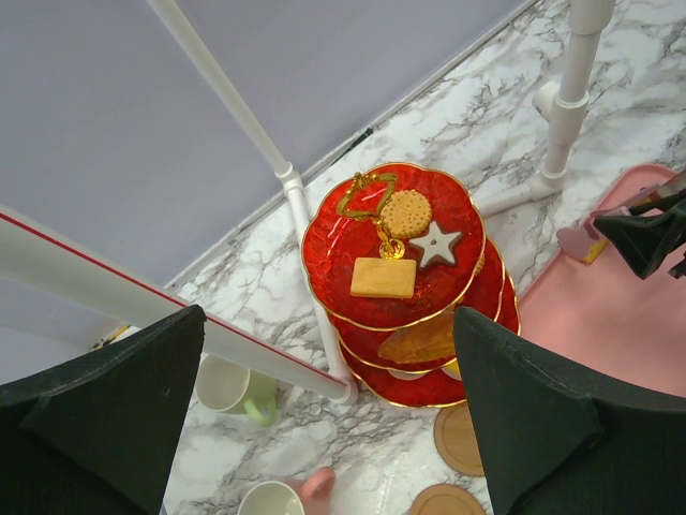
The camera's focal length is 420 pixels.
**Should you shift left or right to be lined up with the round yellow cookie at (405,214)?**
right

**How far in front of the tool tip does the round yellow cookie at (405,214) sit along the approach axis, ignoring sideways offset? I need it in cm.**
about 20.0 cm

